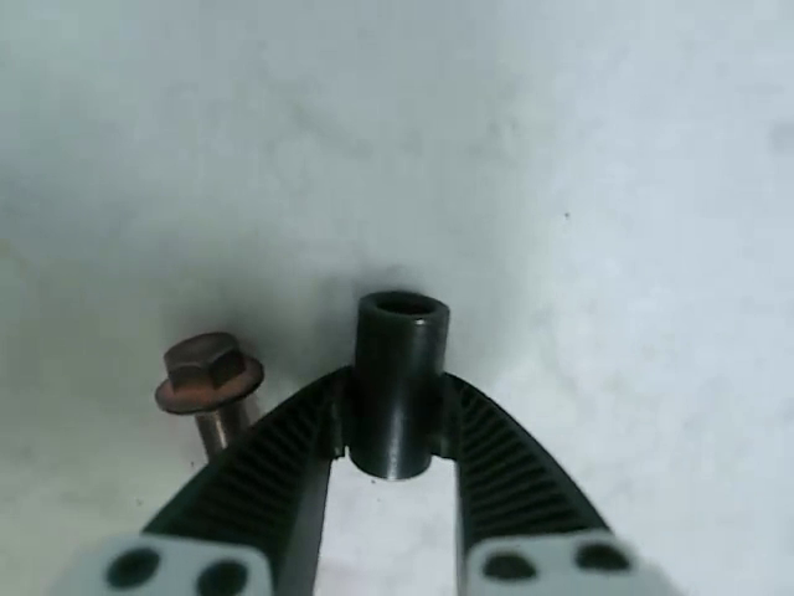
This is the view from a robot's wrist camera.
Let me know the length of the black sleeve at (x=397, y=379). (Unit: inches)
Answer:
1.6 inches.
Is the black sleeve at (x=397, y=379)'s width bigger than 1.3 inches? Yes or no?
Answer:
No.
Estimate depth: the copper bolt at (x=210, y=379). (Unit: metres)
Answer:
0.116 metres.
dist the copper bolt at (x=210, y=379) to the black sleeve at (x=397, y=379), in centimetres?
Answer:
3.9 centimetres.
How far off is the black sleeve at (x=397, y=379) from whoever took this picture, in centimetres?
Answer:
11.3 centimetres.
